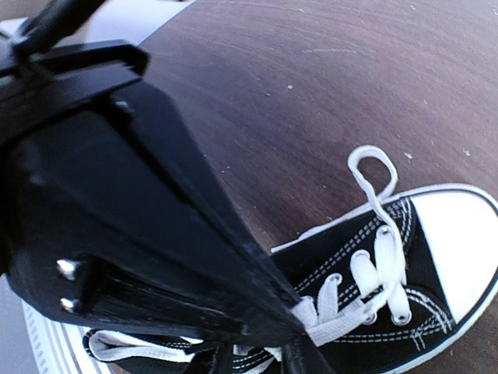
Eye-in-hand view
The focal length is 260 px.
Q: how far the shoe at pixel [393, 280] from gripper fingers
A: 6.0 centimeters
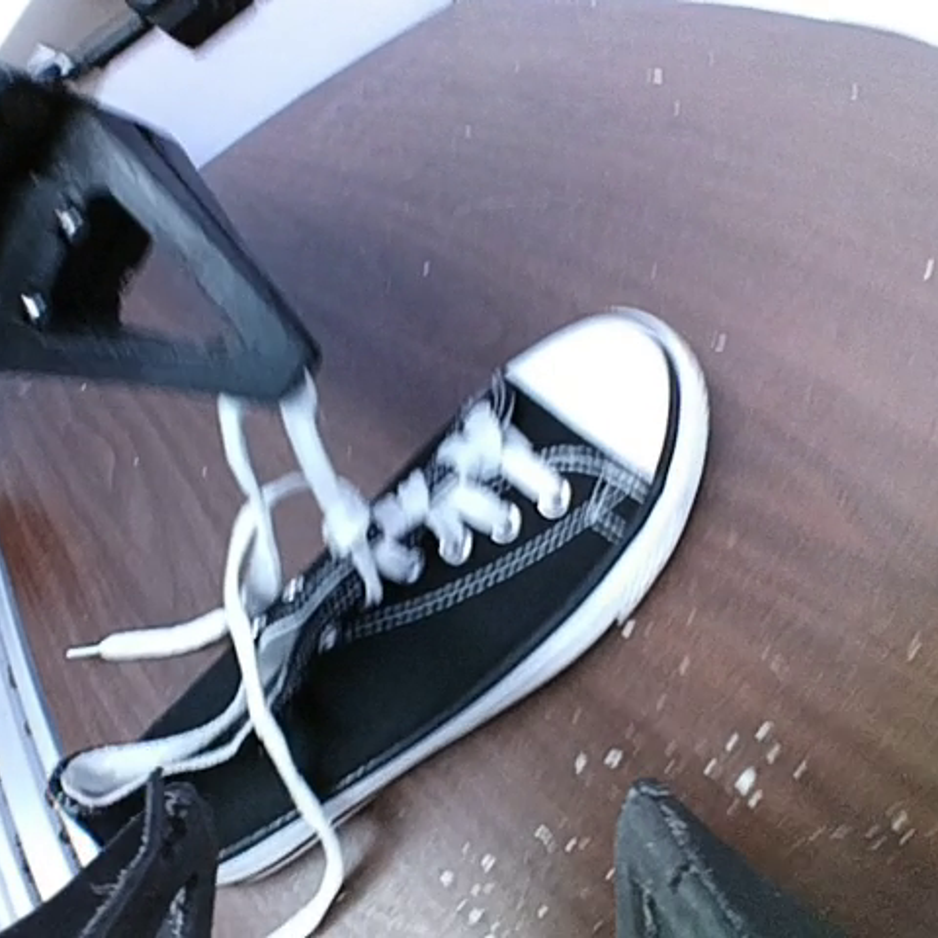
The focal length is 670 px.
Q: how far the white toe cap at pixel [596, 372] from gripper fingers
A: 15.8 centimeters
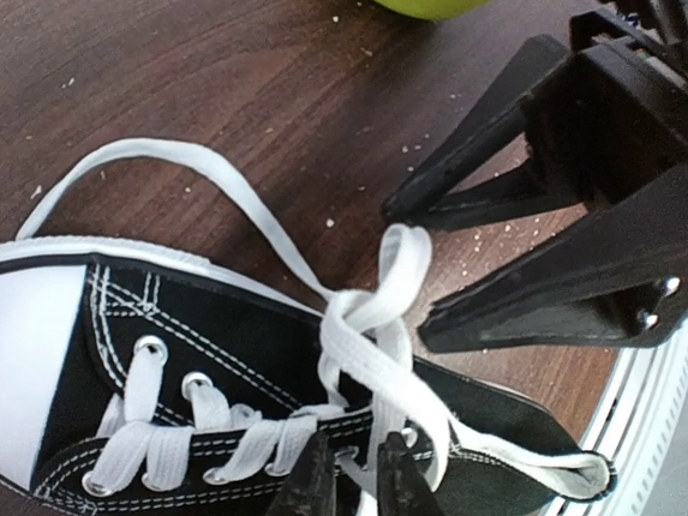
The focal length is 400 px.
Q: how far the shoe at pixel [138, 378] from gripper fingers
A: 5.9 centimeters
